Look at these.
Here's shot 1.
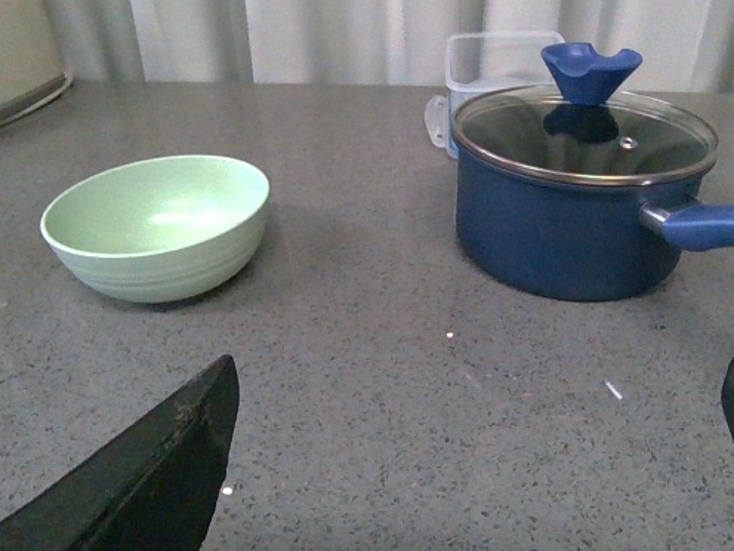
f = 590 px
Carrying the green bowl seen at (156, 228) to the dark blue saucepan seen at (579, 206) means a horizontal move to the right in the frame.
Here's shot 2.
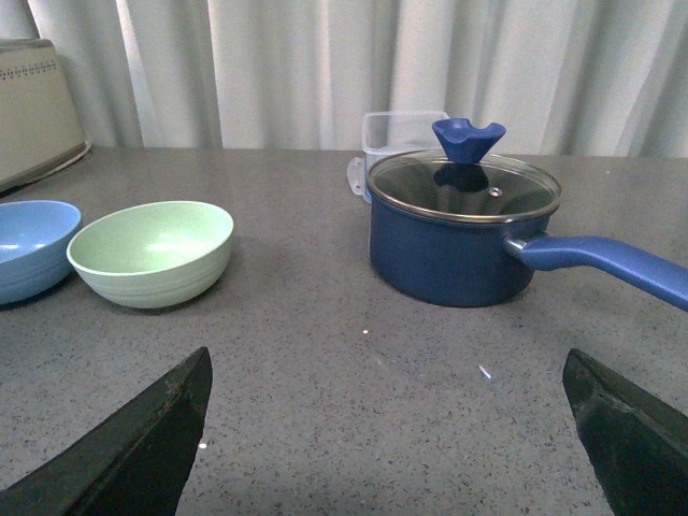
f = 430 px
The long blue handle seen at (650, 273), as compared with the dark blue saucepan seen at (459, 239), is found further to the right in the image.
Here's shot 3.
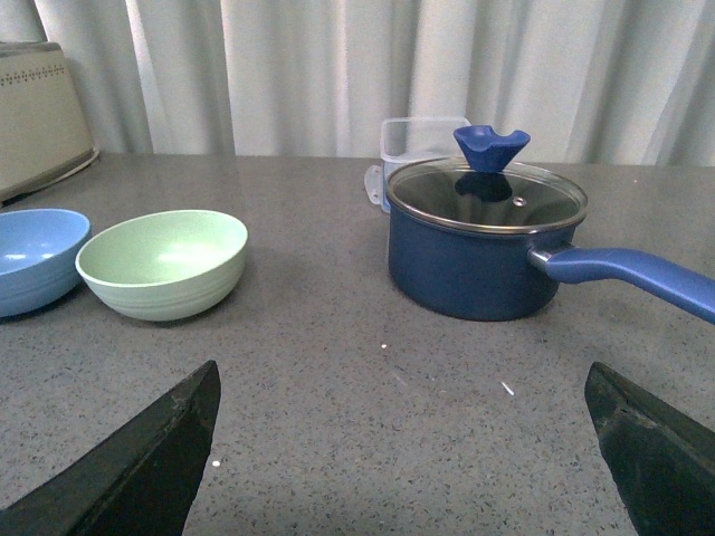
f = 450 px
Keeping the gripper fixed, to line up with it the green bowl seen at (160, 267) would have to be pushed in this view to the right.
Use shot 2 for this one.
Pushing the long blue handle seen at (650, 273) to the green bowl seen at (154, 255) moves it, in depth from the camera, farther
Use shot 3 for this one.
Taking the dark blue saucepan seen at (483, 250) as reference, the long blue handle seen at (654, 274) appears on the right side in the photo.
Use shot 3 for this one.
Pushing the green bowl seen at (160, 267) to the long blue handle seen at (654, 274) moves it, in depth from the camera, closer
